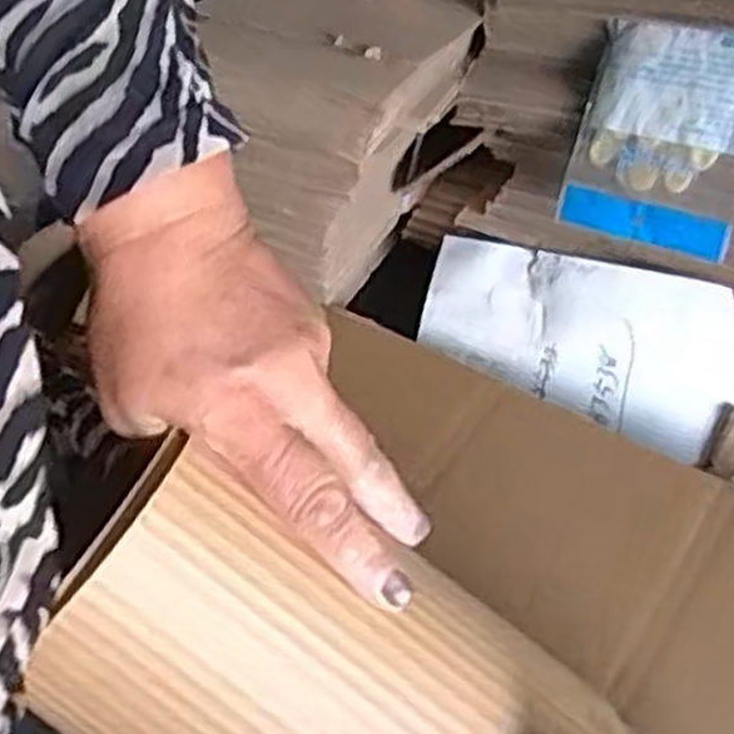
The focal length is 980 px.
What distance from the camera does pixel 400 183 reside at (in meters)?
0.940

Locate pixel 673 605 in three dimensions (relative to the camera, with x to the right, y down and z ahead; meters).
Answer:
(0.204, 0.150, 0.692)

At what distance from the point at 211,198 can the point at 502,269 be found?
0.557 meters

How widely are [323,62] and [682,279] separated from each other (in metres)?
0.355

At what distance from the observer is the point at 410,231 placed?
0.962 meters

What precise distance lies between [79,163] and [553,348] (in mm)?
586

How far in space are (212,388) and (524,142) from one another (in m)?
0.597

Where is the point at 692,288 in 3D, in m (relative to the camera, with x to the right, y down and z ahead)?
(0.263, -0.068, 0.789)

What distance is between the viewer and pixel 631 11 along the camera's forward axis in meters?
0.735

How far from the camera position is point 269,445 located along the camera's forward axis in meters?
0.336

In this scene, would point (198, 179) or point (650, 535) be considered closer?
point (198, 179)

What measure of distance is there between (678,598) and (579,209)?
11.70 inches

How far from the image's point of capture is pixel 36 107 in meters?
0.328

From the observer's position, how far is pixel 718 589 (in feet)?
2.244

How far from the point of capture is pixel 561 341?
0.848 meters

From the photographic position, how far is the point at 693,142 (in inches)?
28.59

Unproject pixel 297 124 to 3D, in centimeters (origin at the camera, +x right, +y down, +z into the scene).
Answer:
(-6.0, -21.6, 83.7)

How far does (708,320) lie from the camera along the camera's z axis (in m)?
0.785

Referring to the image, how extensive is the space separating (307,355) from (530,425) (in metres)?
0.470
